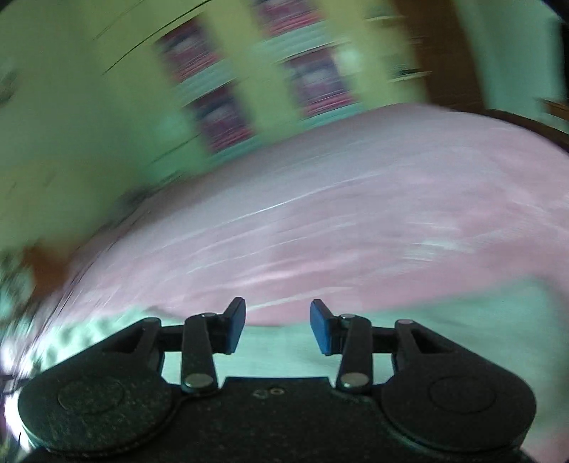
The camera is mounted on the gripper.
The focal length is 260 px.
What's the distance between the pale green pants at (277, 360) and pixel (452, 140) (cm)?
about 65.2 cm
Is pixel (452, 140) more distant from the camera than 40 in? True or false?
false
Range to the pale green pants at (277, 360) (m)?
about 0.230 m
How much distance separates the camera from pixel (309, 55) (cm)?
about 156.1 cm
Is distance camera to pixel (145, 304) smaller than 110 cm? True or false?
true
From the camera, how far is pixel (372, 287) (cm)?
about 30.9 cm
